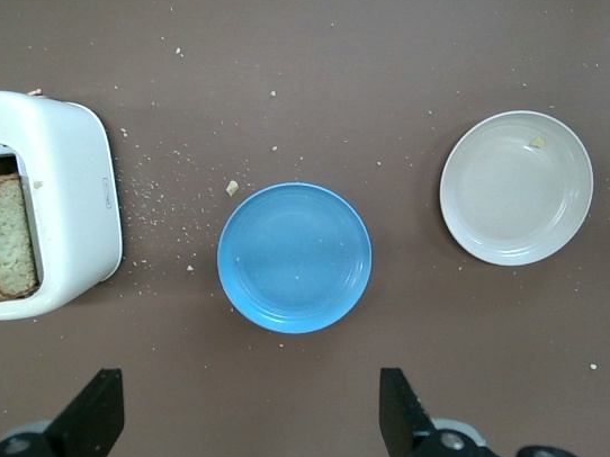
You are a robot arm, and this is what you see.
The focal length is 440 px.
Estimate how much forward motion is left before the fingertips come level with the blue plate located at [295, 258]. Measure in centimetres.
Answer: 41 cm
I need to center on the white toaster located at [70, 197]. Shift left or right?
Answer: Left
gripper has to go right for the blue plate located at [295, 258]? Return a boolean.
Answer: True
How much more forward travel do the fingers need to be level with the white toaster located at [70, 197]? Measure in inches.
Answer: 11 in
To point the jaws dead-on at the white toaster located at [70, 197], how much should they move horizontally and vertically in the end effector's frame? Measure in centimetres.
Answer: 20 cm left, 5 cm up
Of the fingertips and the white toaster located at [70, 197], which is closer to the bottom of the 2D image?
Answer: The fingertips
